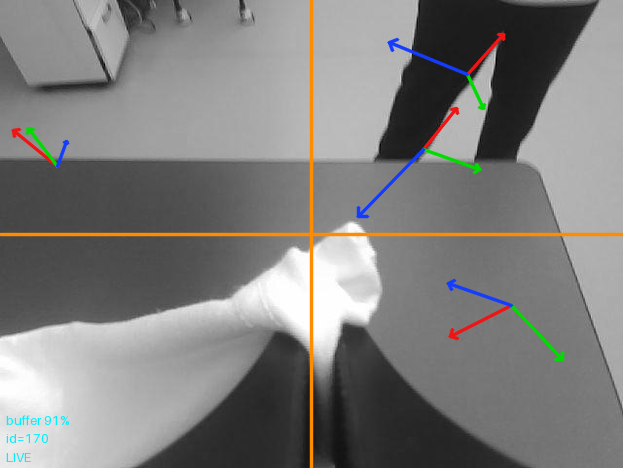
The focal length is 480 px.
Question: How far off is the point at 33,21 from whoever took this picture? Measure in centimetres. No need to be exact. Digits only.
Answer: 198

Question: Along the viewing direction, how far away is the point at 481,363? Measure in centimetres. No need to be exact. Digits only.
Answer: 56

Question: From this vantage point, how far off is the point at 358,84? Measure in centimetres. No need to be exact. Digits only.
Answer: 213

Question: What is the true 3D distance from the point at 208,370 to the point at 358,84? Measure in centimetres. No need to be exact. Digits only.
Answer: 210

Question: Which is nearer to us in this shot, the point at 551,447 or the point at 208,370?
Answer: point at 208,370

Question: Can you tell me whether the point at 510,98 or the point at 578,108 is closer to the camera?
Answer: point at 510,98

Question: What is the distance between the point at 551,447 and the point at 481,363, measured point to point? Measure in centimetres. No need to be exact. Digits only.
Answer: 10

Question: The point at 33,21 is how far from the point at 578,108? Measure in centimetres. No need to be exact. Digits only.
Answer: 222

